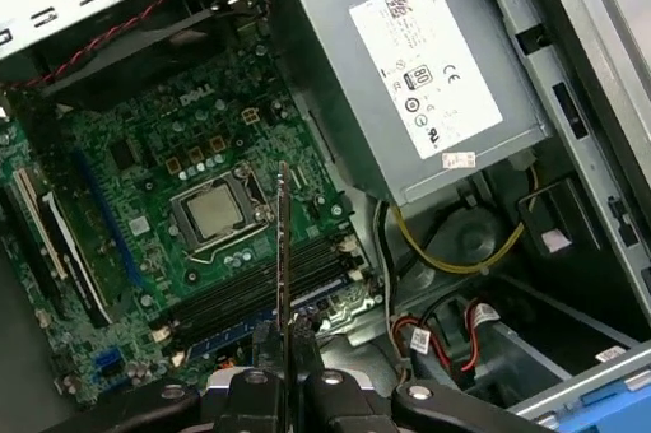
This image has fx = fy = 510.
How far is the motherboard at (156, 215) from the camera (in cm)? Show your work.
Physical size ≈ 24.4 cm
Edge pixels: (17, 275), (317, 148)
Size in pixels = sqrt((317 - 17)^2 + (275 - 148)^2) = 326 px
Depth = focal length * physical size / size in pixels = 510 * 24.4 / 326 = 38.2 cm
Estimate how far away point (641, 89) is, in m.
0.218
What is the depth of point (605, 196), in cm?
22.3
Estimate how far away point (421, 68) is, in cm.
23.4
